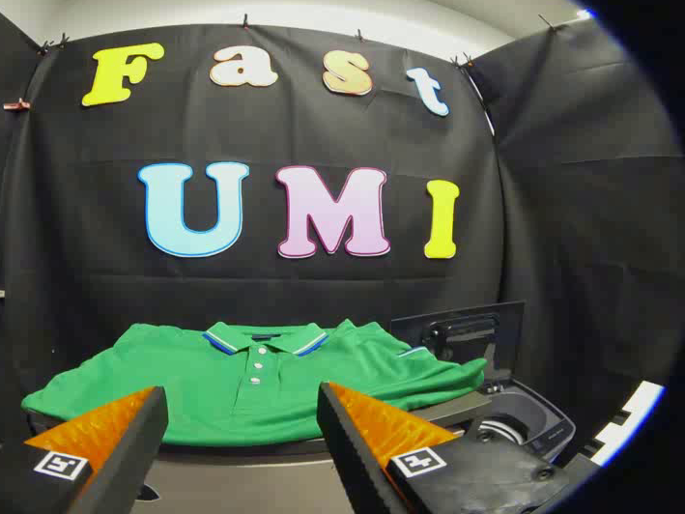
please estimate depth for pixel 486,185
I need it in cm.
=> 119.4 cm.
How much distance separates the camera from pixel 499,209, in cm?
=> 121.5 cm.
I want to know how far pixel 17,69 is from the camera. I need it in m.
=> 0.413 m.
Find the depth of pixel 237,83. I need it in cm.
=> 85.8 cm.
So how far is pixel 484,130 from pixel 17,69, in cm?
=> 184.6 cm.
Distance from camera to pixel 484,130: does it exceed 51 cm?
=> Yes.
